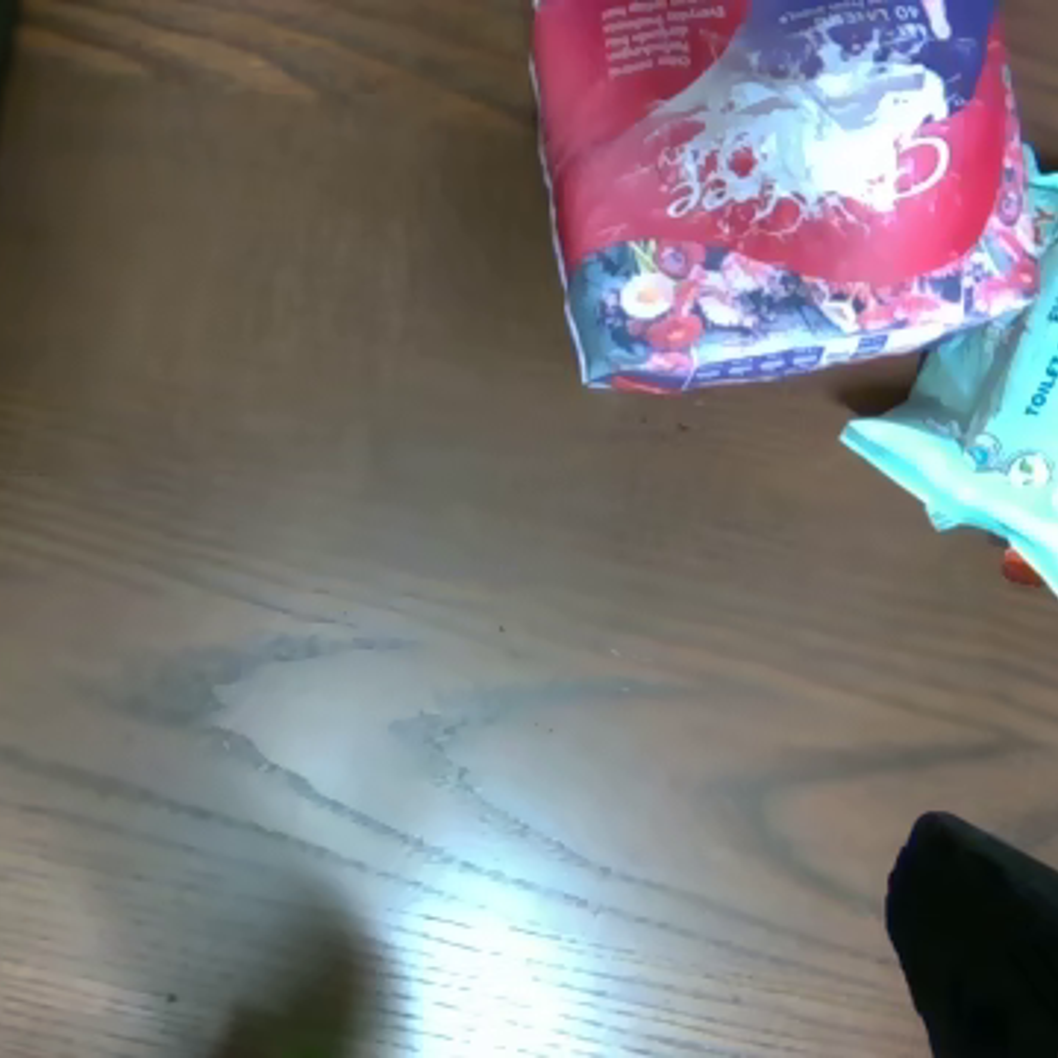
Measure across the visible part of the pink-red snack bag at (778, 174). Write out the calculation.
Actual size ≈ 13.2 cm
Edge pixels: (556, 201), (1020, 146)
Size in the image = √((1020 - 556)² + (201 - 146)²) = 467 px
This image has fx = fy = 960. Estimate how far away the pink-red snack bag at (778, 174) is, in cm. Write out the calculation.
Distance = focal length · actual size / size in the image = 960 · 13.2 / 467 = 27.1 cm
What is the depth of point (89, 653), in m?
0.348
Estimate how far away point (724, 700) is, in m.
0.335
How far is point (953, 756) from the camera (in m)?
0.332
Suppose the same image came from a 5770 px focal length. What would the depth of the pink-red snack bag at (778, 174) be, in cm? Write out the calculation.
Distance = focal length · actual size / size in the image = 5770 · 13.2 / 467 = 163.1 cm
